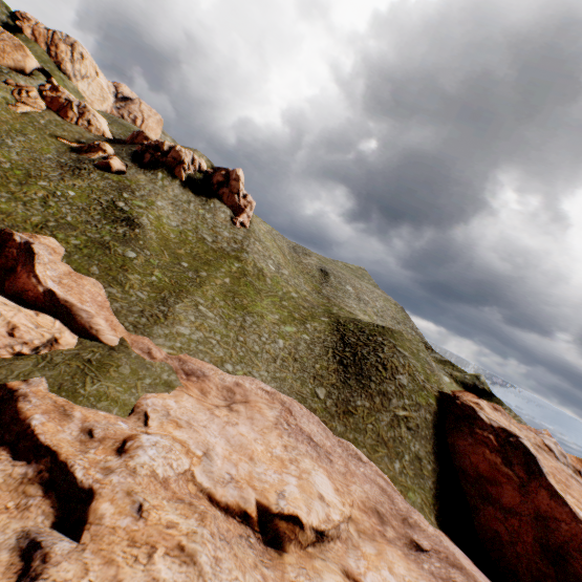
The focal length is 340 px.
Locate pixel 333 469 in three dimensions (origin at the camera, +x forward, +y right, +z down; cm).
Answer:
(2462, 318, 1318)

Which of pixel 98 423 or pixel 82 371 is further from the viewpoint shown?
pixel 82 371

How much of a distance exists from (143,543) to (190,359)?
56.5ft

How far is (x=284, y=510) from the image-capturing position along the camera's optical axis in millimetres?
18600

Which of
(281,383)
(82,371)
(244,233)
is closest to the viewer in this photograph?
(82,371)

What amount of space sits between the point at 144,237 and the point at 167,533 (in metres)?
37.3

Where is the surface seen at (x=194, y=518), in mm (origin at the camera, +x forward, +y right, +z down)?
(14625, -4225, 9976)

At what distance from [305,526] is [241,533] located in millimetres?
3909

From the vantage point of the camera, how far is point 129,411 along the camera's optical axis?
73.3 feet

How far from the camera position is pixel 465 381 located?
56626mm

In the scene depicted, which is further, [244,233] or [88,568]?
[244,233]

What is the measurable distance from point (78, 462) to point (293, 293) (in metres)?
40.2

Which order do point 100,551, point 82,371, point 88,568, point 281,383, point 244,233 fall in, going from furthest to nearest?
1. point 244,233
2. point 281,383
3. point 82,371
4. point 100,551
5. point 88,568

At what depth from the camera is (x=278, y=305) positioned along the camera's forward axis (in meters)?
47.1

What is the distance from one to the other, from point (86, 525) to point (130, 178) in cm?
5301

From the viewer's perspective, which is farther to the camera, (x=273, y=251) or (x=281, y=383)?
(x=273, y=251)

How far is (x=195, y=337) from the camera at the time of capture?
32.4 meters

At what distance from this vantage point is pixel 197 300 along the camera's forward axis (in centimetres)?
3783

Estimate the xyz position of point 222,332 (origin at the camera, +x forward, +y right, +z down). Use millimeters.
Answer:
(35448, -7191, 4444)

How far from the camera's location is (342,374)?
3797 cm

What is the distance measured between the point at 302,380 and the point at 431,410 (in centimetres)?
1572

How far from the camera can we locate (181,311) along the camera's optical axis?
114ft

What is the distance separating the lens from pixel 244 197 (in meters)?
68.0
